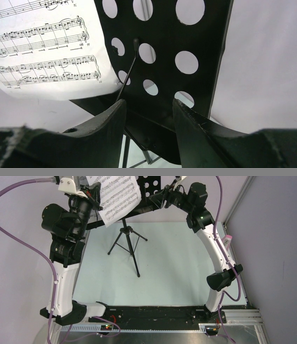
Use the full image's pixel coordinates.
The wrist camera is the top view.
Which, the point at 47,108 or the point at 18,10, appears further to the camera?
the point at 47,108

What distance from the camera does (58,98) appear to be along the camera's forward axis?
9.35 inches

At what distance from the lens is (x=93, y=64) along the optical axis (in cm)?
20.8

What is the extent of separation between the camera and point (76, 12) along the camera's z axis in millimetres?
176

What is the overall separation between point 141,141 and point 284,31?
355mm

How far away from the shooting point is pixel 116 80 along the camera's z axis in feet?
0.701

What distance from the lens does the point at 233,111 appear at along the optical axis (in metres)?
0.560

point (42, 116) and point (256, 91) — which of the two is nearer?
point (256, 91)

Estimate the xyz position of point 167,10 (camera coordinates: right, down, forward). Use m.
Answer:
(0.014, -0.058, 0.122)

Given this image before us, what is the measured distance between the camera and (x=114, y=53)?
0.189 meters

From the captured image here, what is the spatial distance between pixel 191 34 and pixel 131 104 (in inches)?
5.40

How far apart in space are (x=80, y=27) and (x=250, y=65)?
420mm

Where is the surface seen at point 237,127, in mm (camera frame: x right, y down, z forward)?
(336, 167, 587)

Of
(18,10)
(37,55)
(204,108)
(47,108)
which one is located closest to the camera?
(204,108)

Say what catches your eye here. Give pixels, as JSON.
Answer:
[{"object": "thin wire page-holder", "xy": [136, 46]}]

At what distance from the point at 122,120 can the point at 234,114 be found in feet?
1.826

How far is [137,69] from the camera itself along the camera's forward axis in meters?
0.178

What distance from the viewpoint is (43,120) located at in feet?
2.371
